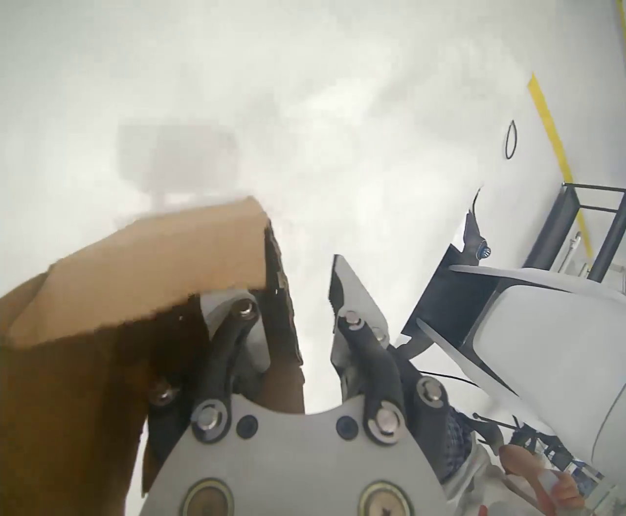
| pixel (x=257, y=129) farther than pixel (x=229, y=359) by | 3.5 inches |
| spatial distance pixel (x=67, y=105) to pixel (x=122, y=147) | 1.3 inches |
| pixel (x=229, y=359) → pixel (x=404, y=291) length | 10.5 inches |
| pixel (x=219, y=24) camera distance | 5.2 inches |
| pixel (x=404, y=291)/pixel (x=67, y=105) closer to camera | Pixel (x=67, y=105) |
| real distance pixel (x=229, y=134) to pixel (x=257, y=129) | 0.8 inches |
